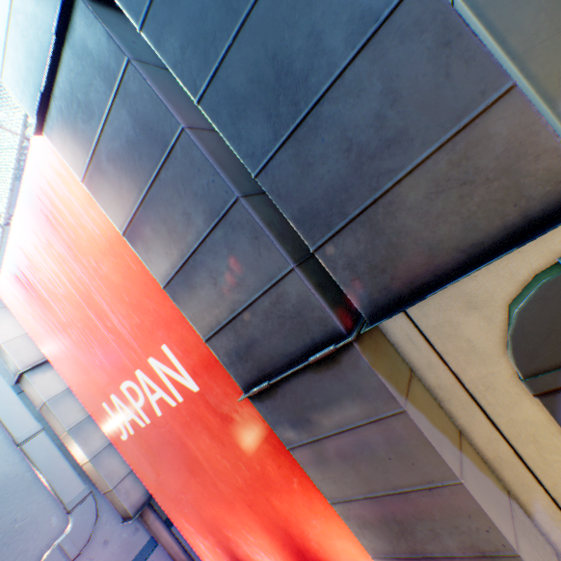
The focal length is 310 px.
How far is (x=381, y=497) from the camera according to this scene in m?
1.98

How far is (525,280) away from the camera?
163 centimetres

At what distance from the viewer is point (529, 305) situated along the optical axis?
1531 mm

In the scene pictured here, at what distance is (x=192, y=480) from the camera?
3.55 metres

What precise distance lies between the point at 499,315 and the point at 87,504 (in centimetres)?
534

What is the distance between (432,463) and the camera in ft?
5.62

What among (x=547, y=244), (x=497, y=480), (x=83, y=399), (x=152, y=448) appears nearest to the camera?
(x=547, y=244)

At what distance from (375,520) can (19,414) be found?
470 cm

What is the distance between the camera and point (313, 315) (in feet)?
5.79

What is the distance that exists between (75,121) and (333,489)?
313 centimetres

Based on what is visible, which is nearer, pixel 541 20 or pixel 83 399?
pixel 541 20

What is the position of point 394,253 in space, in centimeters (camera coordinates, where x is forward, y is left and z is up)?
(144, -54, 13)

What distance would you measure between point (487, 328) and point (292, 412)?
1.32 m

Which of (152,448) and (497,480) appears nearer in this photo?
(497,480)

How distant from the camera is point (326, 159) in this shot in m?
1.46

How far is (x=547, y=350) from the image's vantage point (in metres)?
1.55

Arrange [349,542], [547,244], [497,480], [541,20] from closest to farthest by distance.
[541,20] → [547,244] → [497,480] → [349,542]

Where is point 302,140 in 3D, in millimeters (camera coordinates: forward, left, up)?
(1478, -103, 662)

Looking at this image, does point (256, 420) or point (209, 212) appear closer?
point (209, 212)

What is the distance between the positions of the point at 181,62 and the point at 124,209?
104cm

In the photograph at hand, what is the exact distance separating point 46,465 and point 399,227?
17.3 feet

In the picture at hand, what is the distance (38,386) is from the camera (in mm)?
4243

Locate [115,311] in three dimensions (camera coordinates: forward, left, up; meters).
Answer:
(3.12, 1.67, -0.32)
